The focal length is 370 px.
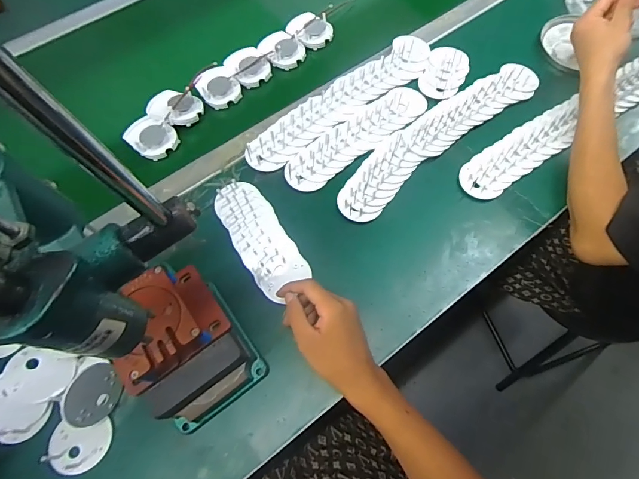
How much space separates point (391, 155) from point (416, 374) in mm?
778

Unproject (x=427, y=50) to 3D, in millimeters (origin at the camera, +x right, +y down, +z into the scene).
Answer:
(180, -312, 604)

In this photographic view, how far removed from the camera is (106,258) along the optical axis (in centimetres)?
25.1

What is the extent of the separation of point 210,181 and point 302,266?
0.622 feet

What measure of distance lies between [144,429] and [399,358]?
749mm

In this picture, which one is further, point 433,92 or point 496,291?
point 496,291

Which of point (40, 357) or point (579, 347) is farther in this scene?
point (579, 347)

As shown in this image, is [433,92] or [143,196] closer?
[143,196]

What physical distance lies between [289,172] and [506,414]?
971mm

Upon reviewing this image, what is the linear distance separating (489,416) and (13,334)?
3.785 ft

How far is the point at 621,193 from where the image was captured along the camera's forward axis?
0.420 metres

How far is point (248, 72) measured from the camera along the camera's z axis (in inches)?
24.42

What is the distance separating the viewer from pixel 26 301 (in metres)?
0.208

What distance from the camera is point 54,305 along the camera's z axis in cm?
21.3

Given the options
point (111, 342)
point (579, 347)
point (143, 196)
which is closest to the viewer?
point (143, 196)

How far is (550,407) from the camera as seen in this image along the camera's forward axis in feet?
3.401

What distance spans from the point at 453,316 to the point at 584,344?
0.381 m

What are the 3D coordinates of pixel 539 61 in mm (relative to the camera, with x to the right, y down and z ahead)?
(367, -296, 592)

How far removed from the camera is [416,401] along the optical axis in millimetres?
1070

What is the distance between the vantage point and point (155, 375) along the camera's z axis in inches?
14.80

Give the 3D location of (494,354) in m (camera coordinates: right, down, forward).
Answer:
(0.512, 0.335, 1.050)

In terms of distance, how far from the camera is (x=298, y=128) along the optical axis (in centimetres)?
56.0

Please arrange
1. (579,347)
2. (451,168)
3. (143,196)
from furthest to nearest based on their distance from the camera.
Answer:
1. (579,347)
2. (451,168)
3. (143,196)
